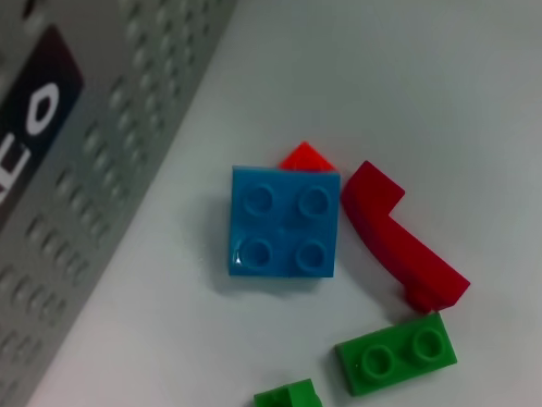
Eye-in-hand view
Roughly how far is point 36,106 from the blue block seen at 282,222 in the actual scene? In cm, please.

9.9 cm

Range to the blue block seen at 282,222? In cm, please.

18.7 cm.

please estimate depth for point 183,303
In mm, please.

That's 194 mm.

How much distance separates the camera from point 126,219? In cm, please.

Approximately 18.0 cm.

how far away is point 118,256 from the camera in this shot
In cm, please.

Roughly 19.7 cm from the viewpoint.

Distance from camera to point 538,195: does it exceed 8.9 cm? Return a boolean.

True

